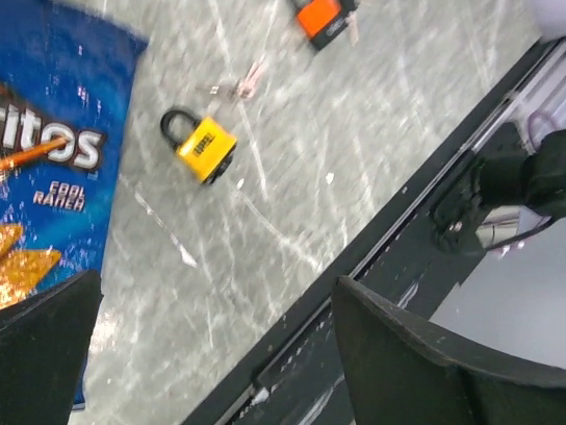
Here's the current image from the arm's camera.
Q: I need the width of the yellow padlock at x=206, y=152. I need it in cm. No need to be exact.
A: About 4 cm
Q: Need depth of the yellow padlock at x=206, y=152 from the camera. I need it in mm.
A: About 350 mm
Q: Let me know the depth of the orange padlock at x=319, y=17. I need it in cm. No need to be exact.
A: About 40 cm
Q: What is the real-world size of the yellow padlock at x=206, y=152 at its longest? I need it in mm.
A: About 73 mm
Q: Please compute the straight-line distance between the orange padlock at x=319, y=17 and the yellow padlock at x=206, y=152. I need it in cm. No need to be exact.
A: About 19 cm
